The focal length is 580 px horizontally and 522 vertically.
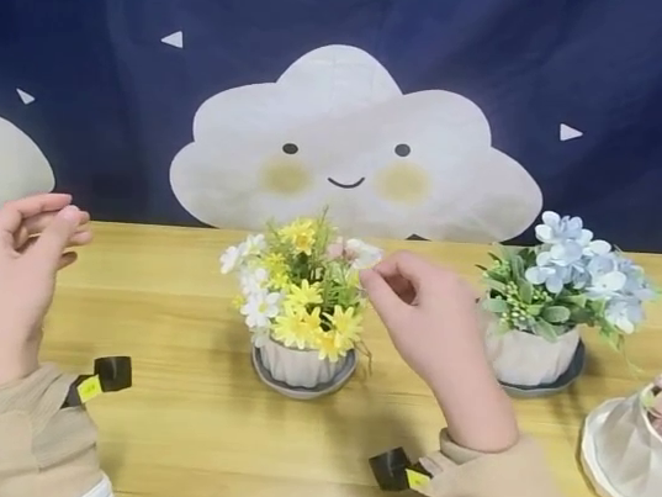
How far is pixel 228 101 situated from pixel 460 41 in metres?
0.259

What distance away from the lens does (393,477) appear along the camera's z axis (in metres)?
0.404

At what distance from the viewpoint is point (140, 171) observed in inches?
28.65

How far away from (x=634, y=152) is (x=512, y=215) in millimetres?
152

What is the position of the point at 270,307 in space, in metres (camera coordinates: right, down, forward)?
(-0.050, 0.054, 0.477)

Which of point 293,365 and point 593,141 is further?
point 593,141

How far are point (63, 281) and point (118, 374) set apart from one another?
0.368 metres

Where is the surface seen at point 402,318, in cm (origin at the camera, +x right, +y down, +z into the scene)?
(4.7, 5.1, 39.2)

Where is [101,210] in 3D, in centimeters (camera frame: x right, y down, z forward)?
(-32.2, -5.9, 79.2)

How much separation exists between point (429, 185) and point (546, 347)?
25.5 centimetres

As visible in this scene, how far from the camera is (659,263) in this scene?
2.471ft

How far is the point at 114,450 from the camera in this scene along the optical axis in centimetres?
54.3

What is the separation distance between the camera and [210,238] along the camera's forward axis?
78.4cm

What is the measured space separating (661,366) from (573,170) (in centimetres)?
24.8

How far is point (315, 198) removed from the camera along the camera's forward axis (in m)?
0.736

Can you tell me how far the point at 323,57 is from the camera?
0.599 m

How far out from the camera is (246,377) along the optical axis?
598mm

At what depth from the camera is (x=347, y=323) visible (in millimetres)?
490

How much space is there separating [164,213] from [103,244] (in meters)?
0.099
